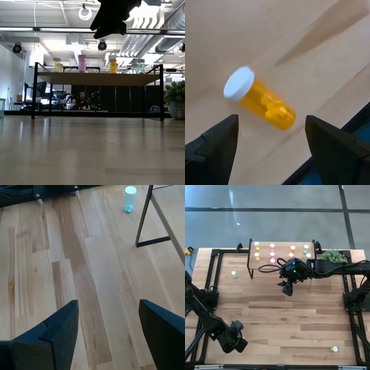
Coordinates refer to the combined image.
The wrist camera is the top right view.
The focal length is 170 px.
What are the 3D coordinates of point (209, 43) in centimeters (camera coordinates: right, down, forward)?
(-5.0, -3.6, 11.7)

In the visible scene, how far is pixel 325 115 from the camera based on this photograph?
197 millimetres

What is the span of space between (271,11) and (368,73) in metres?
0.142

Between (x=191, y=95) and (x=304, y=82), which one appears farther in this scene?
(x=304, y=82)

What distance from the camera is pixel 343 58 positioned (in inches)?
7.22

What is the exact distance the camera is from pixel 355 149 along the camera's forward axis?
0.221ft

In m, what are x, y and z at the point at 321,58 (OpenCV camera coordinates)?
(0.042, -0.033, 0.170)

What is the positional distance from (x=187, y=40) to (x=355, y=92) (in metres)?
0.185

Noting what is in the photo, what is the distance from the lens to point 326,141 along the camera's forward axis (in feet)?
0.275

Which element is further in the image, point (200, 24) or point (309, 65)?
point (309, 65)

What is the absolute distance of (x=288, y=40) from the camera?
14.7cm

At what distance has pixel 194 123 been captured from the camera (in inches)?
5.08

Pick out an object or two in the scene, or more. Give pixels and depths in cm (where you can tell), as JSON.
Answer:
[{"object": "white cap", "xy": [238, 83]}, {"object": "orange medicine bottle", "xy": [264, 105], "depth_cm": 13.4}]

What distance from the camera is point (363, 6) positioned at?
175mm

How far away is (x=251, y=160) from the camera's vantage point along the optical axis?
0.549 ft

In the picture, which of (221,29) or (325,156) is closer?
(325,156)

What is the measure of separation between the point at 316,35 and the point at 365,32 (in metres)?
0.065

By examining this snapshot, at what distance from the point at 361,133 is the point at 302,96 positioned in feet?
0.402
